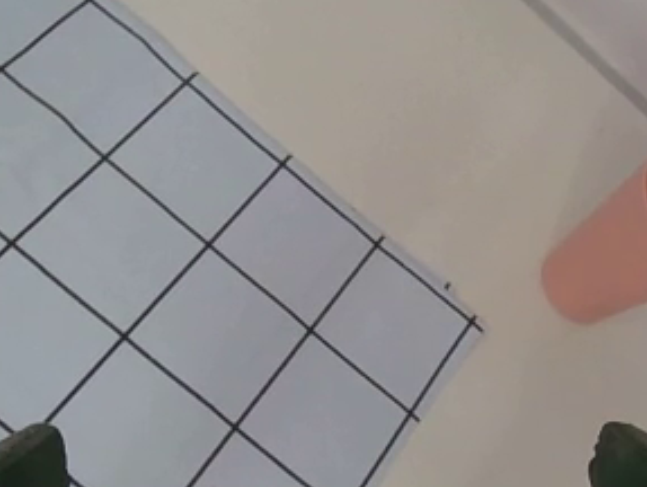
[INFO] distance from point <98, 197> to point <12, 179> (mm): 50
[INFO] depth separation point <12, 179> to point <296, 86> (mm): 108
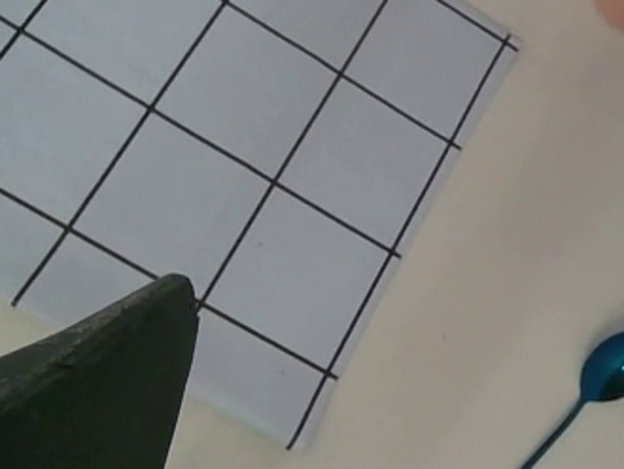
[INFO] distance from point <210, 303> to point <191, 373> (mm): 40
